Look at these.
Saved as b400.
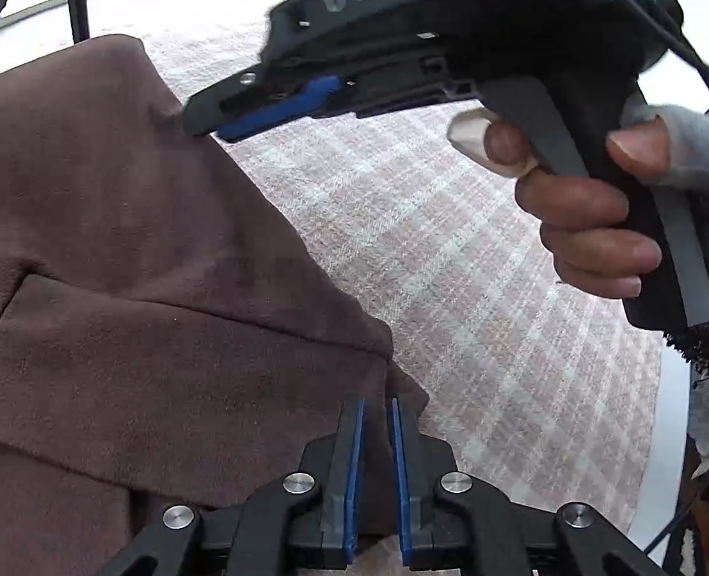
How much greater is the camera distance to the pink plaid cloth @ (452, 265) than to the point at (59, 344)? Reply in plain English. The additional distance from the camera to the pink plaid cloth @ (452, 265), beyond the point at (59, 344), is 14.0 cm.
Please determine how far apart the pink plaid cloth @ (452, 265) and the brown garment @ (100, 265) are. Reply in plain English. In the real scene, the pink plaid cloth @ (452, 265) and the brown garment @ (100, 265) are separated by 19.9 cm, point to point.
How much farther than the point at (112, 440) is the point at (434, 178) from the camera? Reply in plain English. The front-to-back separation from the point at (112, 440) back to the point at (434, 178) is 18.5 cm.
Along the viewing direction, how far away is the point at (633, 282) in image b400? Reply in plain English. Looking through the camera, the point at (633, 282) in image b400 is about 11.3 cm away.
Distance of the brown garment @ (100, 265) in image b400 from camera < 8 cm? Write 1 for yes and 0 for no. 0
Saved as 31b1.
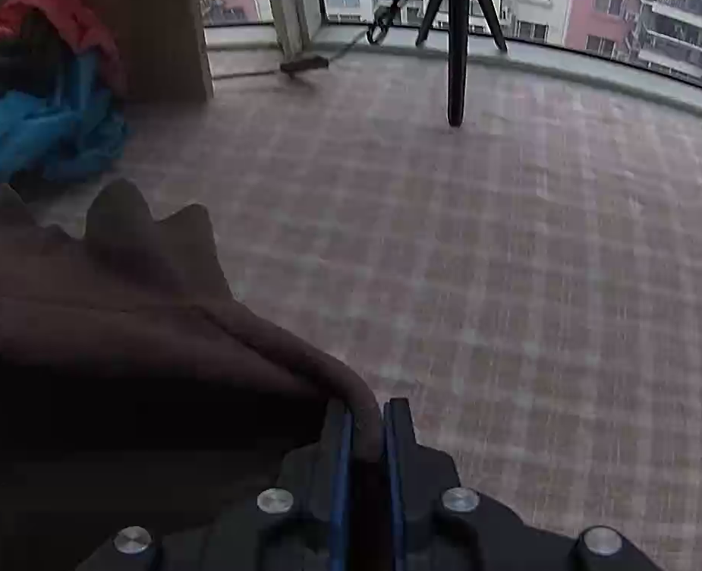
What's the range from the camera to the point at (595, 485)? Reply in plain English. The distance from the camera to the point at (595, 485) is 28.6 cm.
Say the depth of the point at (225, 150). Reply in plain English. The point at (225, 150) lies at roughly 50.7 cm from the camera.
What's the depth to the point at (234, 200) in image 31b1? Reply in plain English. The point at (234, 200) in image 31b1 lies at roughly 45.9 cm from the camera.
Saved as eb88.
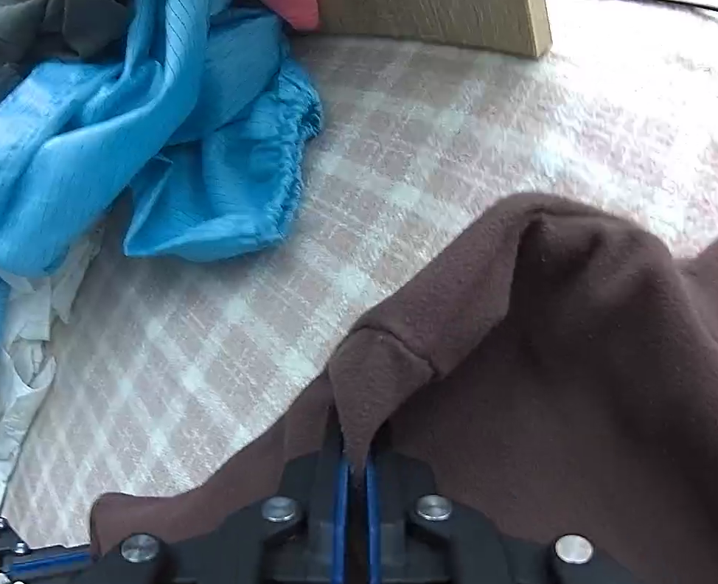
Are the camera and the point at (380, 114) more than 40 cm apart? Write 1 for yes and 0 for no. 0
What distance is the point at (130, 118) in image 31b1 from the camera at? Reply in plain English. Seen from the camera, the point at (130, 118) in image 31b1 lies at a depth of 56.5 cm.
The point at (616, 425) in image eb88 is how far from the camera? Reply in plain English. The distance between the lens and the point at (616, 425) in image eb88 is 10.1 cm.
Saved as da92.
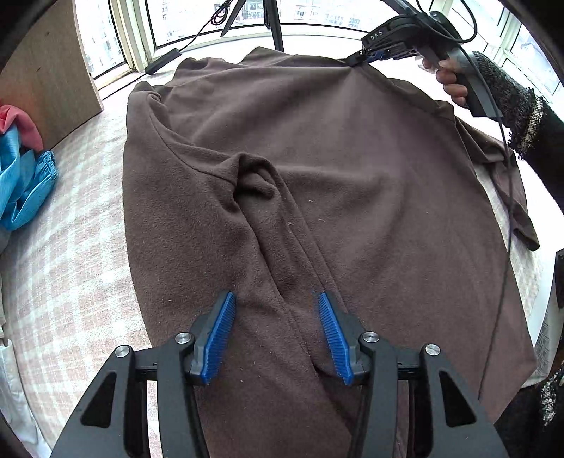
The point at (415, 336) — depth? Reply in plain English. From the lens, the point at (415, 336) is about 10.2 cm away.
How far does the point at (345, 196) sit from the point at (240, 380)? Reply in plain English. The point at (240, 380) and the point at (345, 196) are 12.2 cm apart.
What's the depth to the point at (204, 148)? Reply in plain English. The distance from the camera to the point at (204, 148) is 13.4 cm.
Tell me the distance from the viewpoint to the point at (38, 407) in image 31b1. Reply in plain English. The estimated depth of the point at (38, 407) in image 31b1 from the camera is 15.0 cm.
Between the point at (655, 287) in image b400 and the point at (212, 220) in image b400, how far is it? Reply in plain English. A straight line from the point at (212, 220) in image b400 to the point at (655, 287) in image b400 would be 17.5 cm long.
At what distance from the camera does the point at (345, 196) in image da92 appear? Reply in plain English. The point at (345, 196) in image da92 has a depth from the camera of 13.4 cm.
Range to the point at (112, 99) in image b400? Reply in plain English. From the lens, the point at (112, 99) in image b400 is about 15.4 cm away.
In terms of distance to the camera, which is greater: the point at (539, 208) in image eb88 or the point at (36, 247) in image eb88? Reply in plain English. When the point at (539, 208) in image eb88 and the point at (36, 247) in image eb88 are compared by camera distance, the farther is the point at (36, 247) in image eb88.
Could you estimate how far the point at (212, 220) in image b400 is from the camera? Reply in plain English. Judging by eye, the point at (212, 220) in image b400 is 15.6 cm from the camera.
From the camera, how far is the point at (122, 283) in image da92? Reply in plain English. Measured from the camera, the point at (122, 283) in image da92 is 10.4 cm away.
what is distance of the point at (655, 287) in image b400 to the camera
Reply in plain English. In camera coordinates, the point at (655, 287) in image b400 has a depth of 11.2 cm.
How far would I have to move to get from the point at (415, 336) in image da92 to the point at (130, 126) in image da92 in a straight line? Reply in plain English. The straight-line distance between the point at (415, 336) in image da92 and the point at (130, 126) in image da92 is 24.9 cm.
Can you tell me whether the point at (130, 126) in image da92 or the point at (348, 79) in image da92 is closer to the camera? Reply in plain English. Comparing how far the point at (130, 126) in image da92 and the point at (348, 79) in image da92 are from the camera, the nearer is the point at (130, 126) in image da92.
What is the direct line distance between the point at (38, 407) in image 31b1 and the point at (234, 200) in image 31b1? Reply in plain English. Taking depth into account, the point at (38, 407) in image 31b1 and the point at (234, 200) in image 31b1 are 33.7 cm apart.
